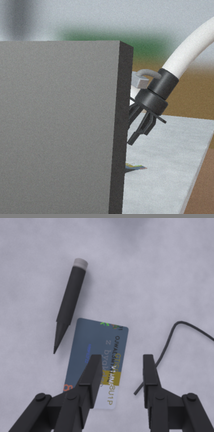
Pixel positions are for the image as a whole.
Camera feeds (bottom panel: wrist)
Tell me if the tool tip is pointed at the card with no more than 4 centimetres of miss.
yes

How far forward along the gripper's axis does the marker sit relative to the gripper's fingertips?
about 5.4 centimetres

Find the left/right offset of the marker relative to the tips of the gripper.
left 5.0 centimetres

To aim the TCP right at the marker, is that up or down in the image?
up

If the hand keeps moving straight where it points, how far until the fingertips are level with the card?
about 6.2 centimetres

